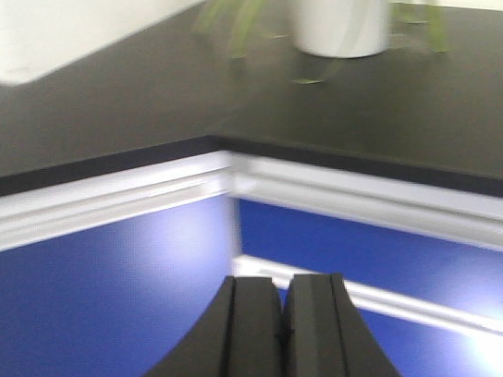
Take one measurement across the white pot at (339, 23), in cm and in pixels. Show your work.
True span ≈ 15.0 cm
Edges: (293, 23), (387, 23)
Apparent span = 387 − 293 = 94 px
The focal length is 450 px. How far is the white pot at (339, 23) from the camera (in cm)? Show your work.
Depth = focal length × true span ÷ apparent span = 450 × 15.0 ÷ 94 = 71.8 cm
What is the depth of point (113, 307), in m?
0.615
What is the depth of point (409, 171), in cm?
46.7
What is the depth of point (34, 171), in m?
0.464
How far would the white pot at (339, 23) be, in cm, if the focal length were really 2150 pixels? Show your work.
Depth = focal length × true span ÷ apparent span = 2150 × 15.0 ÷ 94 = 343.1 cm
